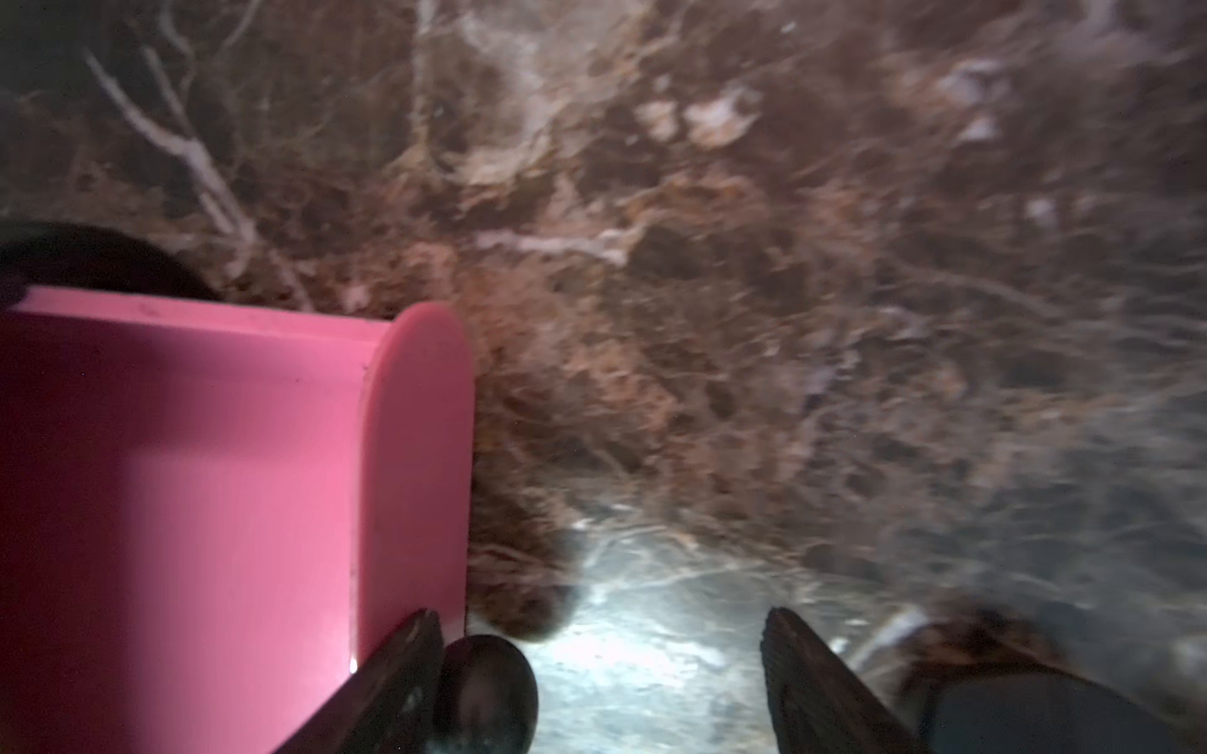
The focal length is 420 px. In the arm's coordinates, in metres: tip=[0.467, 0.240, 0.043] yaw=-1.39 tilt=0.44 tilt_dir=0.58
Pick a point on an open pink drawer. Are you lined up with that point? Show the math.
Open pink drawer: at (196, 490)
Where the gripper would land: (616, 573)
Error right in the picture ≈ -0.121 m
Error up in the picture ≈ 0.020 m
Picture right, in the arm's axes = (cos(yaw), sin(yaw)) = (cos(-1.39), sin(-1.39)) = (0.180, -0.984)
Picture up, in the arm's axes = (-sin(yaw), cos(yaw)) = (0.984, 0.180)
Move = error right × picture right + error up × picture up = -0.121 × (0.180, -0.984) + 0.020 × (0.984, 0.180) = (-0.002, 0.123) m
New position = tip + move = (0.467, 0.240) + (-0.002, 0.123) = (0.465, 0.363) m
Distance to move = √((-0.002)² + 0.123²) = 0.123 m
Lined up (within 0.02 m)? 0.123 ≥ 0.02, so no
